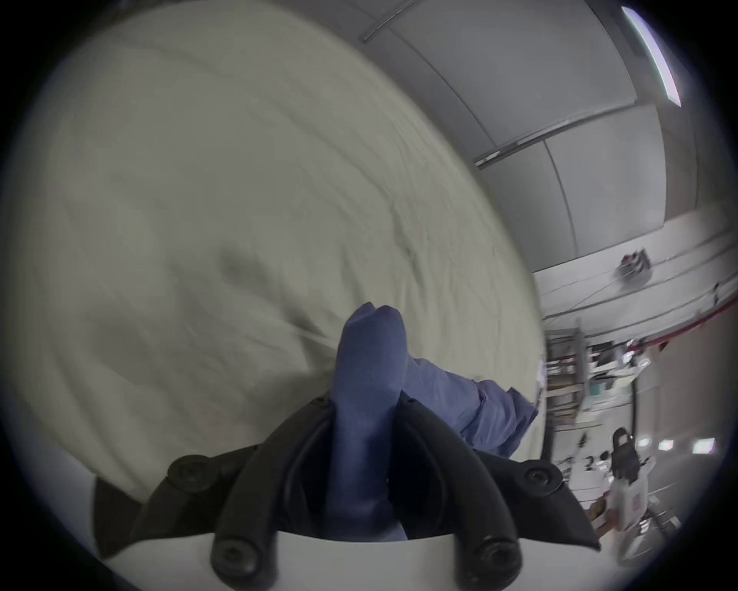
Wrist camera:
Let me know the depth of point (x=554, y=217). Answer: The camera is 1.162 metres from point (x=554, y=217).
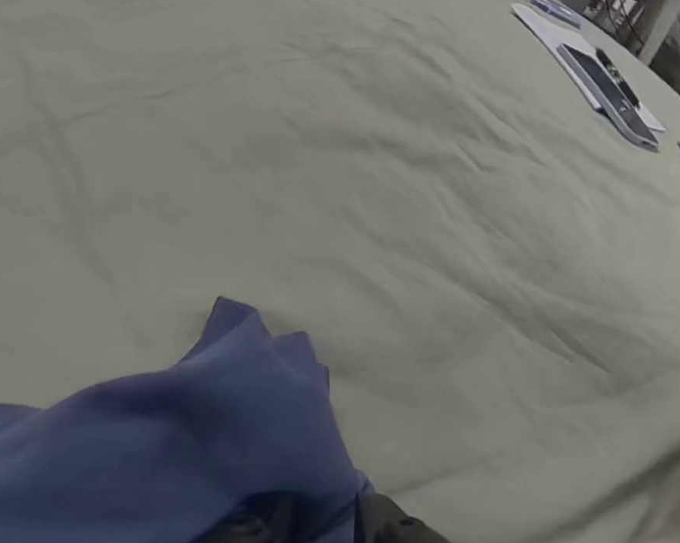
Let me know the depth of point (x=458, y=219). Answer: The camera is 0.223 metres from point (x=458, y=219).
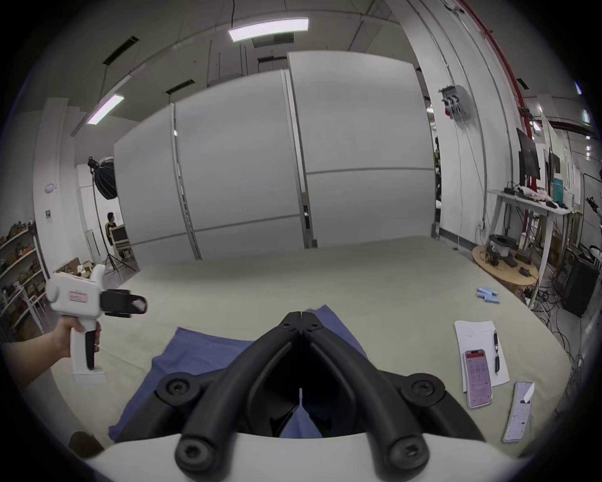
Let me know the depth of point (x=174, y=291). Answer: The camera is 0.704 metres from point (x=174, y=291).
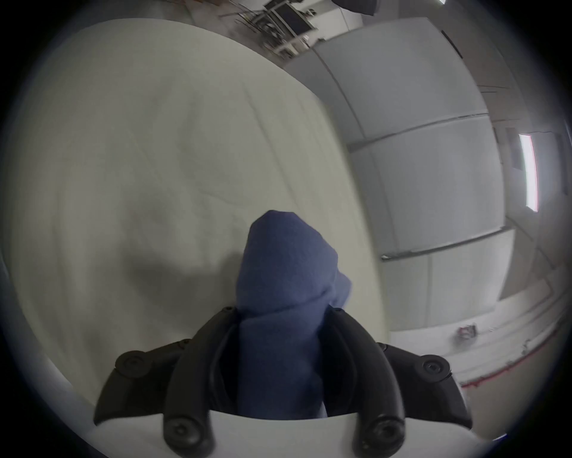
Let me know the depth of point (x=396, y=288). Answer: The camera is 1.415 metres from point (x=396, y=288).
